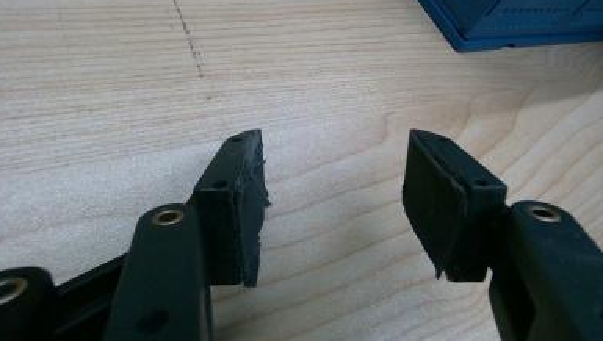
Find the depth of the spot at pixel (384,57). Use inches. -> 6.7
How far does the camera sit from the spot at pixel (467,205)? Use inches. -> 2.8
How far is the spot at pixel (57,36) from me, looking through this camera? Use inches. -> 4.8
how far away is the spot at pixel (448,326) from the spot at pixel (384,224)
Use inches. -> 1.6
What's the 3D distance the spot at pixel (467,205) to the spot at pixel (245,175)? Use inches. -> 2.0
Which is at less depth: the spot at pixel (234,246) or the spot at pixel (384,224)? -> spot at pixel (234,246)
